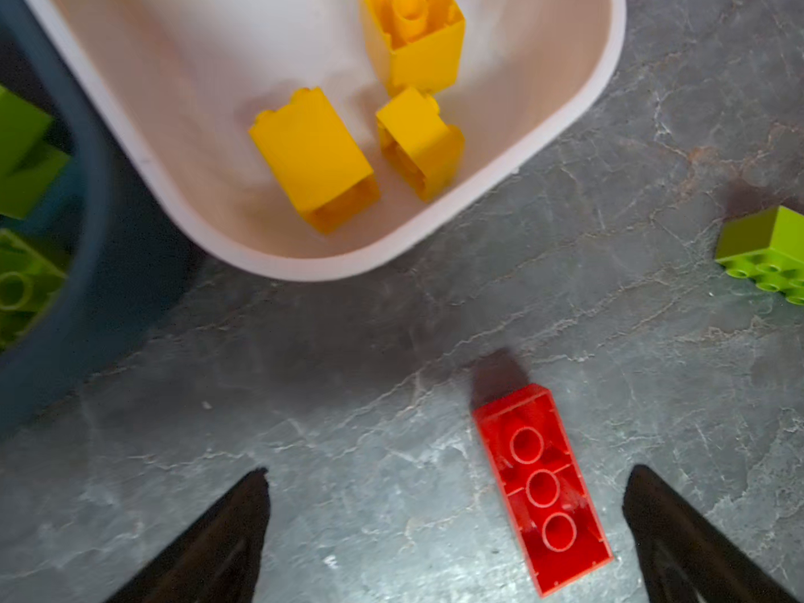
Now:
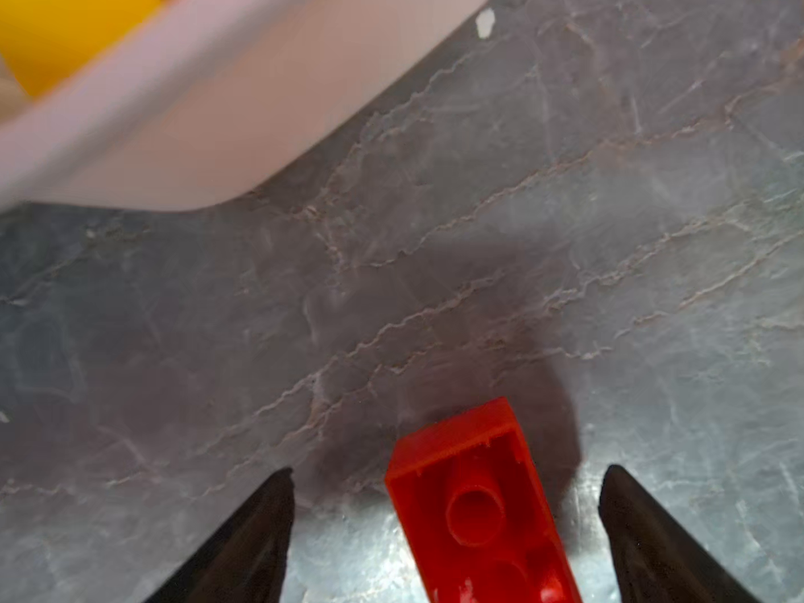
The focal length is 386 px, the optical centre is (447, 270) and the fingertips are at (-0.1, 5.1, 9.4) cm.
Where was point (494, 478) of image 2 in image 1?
[537, 423]
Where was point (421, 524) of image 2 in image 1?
[497, 450]
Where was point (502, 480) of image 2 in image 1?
[541, 424]
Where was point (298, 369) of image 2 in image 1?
[406, 369]
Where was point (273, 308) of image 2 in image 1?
[391, 331]
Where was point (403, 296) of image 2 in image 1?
[470, 323]
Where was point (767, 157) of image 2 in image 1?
[674, 244]
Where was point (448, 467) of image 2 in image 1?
[511, 416]
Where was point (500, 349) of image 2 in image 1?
[529, 356]
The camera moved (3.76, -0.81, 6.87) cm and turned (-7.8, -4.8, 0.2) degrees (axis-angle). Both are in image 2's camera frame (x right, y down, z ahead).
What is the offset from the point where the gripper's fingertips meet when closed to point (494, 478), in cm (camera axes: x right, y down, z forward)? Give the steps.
In image 1: (537, 423)
Lens distortion: small
Without the rotation = (537, 423) rotated by (7.8, 4.8, -0.2) degrees = (568, 367)
Parallax in y = 367 - 478 = -111 px
Pixels from centre = 367 - 270 = 97 px
Depth = (focal length * move down - pixels from centre * move ahead) / parallax = (386 * (-0.81) - 97 * 6.87) / (-111) = (-312.66 - 666.39) / (-111) = -979.05 / (-111) = 8.8 cm
Right of the camera: about 1.1 cm
Down from the camera: about 4.5 cm
Offset = (right, down, depth) - fingertips = (1.1, 4.5, 8.8) - (-0.1, 5.1, 9.4) = (1.2, -0.6, -0.6) cm
Would closing now pinch that exact spot? yes
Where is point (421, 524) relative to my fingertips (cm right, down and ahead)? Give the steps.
In image 1: (497, 450)
Lens distortion: small
Without the rotation = (497, 450) rotated by (7.8, 4.8, -0.2) degrees = (527, 391)
Parallax in y = 391 - 524 = -133 px
Pixels from centre = 391 - 270 = 121 px
Depth = (focal length * move down - pixels from centre * move ahead) / parallax = (386 * (-0.81) - 121 * 6.87) / (-133) = (-312.66 - 831.27) / (-133) = -1143.93 / (-133) = 8.6 cm
Right of the camera: about -0.6 cm
Down from the camera: about 5.3 cm
Offset = (right, down, depth) - fingertips = (-0.6, 5.3, 8.6) - (-0.1, 5.1, 9.4) = (-0.5, 0.2, -0.8) cm
Would closing now pinch that exact spot? yes
